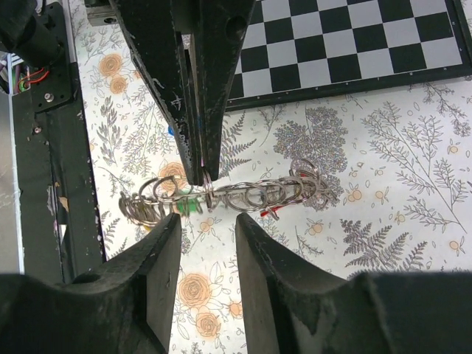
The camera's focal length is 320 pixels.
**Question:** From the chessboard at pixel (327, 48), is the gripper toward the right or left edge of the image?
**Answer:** left

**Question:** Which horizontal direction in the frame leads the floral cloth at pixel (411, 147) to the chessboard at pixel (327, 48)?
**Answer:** left

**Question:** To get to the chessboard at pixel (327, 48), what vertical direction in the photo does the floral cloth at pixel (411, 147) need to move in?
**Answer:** up

